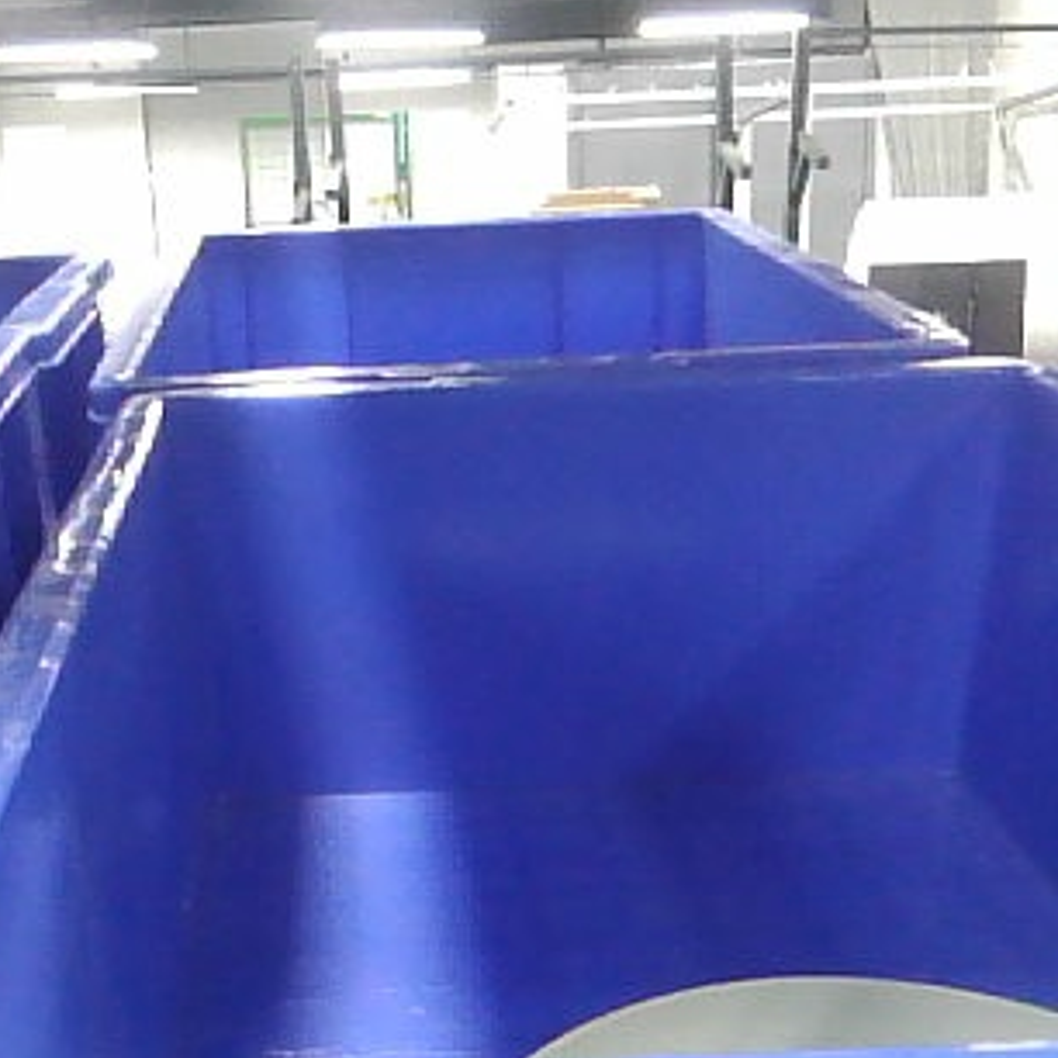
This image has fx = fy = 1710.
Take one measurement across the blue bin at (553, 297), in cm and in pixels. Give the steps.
Actual size ≈ 34.0 cm
Opposite edges: (130, 330), (841, 276)
Size in pixels = √((841 − 130)² + (330 − 276)²) = 713 px
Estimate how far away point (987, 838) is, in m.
0.632
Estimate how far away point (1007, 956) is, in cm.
55.5
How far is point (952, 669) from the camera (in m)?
0.675
